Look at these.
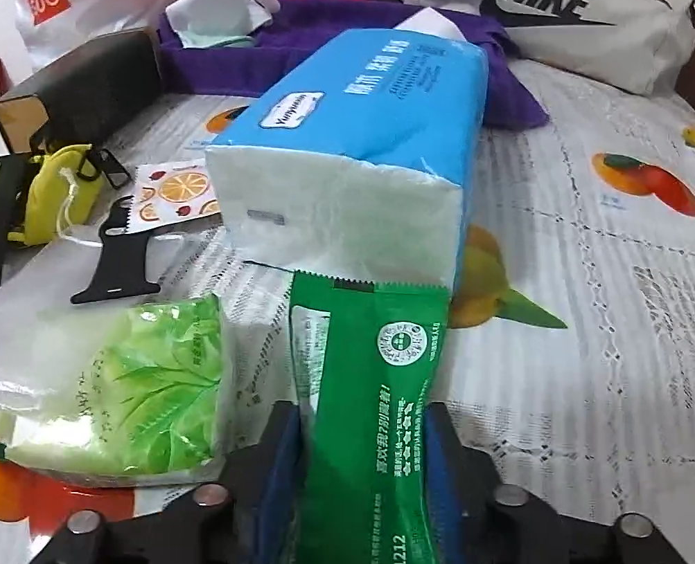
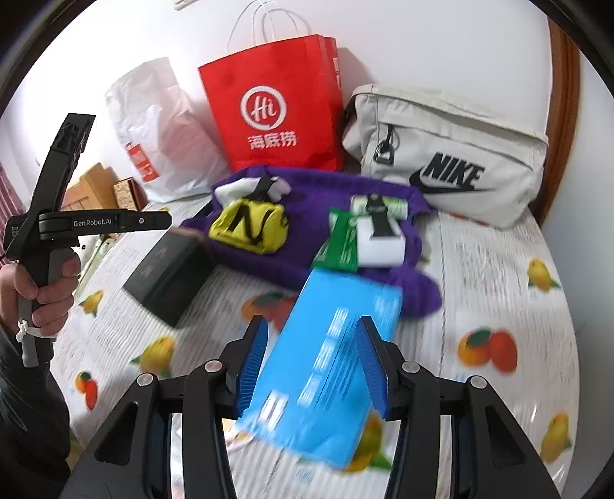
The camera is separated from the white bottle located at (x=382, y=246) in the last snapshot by 238 millimetres.
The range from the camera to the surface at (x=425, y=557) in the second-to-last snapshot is 90 millimetres.
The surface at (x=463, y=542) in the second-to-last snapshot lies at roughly 66 millimetres from the camera.
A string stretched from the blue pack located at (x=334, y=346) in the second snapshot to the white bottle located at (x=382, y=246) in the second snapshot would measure 119 millimetres.
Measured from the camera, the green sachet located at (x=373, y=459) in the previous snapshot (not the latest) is 109 millimetres away.
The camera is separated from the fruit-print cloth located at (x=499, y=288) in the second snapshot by 233 millimetres.
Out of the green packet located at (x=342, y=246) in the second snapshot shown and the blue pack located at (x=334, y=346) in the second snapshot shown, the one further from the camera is the green packet.
